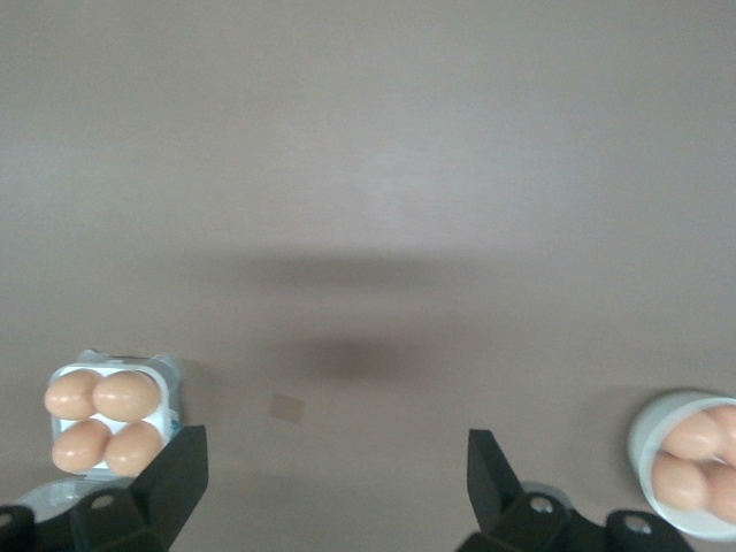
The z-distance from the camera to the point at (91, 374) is 37.8 cm.
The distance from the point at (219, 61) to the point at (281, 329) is 23.8 cm.
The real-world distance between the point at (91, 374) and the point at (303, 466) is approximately 20.4 cm.
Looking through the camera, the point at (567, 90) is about 36.7 cm away.
